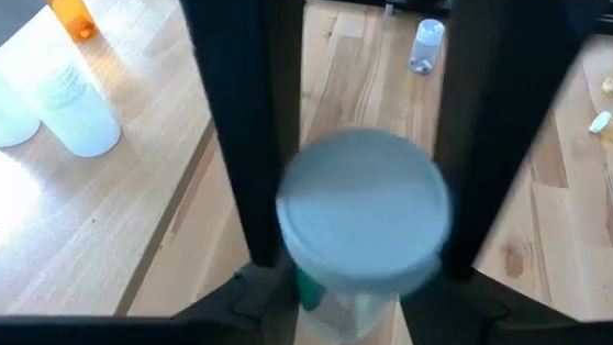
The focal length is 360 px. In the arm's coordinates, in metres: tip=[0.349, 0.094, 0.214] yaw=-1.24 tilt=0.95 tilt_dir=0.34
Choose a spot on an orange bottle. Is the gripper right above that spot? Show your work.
Orange bottle: pixel (69, 18)
Going straight down, the gripper lands at: (354, 248)
Error right in the picture ≈ -0.212 m
Error up in the picture ≈ 0.222 m
Picture right, in the arm's axes = (cos(yaw), sin(yaw)) = (cos(-1.24), sin(-1.24)) = (0.325, -0.946)
Picture up, in the arm's axes = (-sin(yaw), cos(yaw)) = (0.946, 0.325)
Move = error right * picture right + error up * picture up = -0.212 * (0.325, -0.946) + 0.222 * (0.946, 0.325) = (0.141, 0.273) m
Target = tip + move = (0.349, 0.094) + (0.141, 0.273) = (0.490, 0.367) m
Distance to move = sqrt(0.141^2 + 0.273^2) = 0.307 m
Lined up (within 0.02 m)? 0.307 >= 0.02, so no
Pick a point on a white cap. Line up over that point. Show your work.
White cap: pixel (365, 210)
Going straight down, the gripper lands at: (354, 248)
Error right in the picture ≈ -0.002 m
Error up in the picture ≈ -0.012 m (as if seen from straight overhead; perspective puts the point's pixel above the landing spot)
Picture right, in the arm's axes = (cos(yaw), sin(yaw)) = (cos(-1.24), sin(-1.24)) = (0.325, -0.946)
Picture up, in the arm's axes = (-sin(yaw), cos(yaw)) = (0.946, 0.325)
Move = error right * picture right + error up * picture up = -0.002 * (0.325, -0.946) + (-0.012) * (0.946, 0.325) = (-0.012, -0.002) m
Target = tip + move = (0.349, 0.094) + (-0.012, -0.002) = (0.337, 0.092) m
Distance to move = sqrt((-0.012)^2 + (-0.002)^2) = 0.012 m
Lined up already (within 0.02 m)? 0.012 < 0.02, so yes
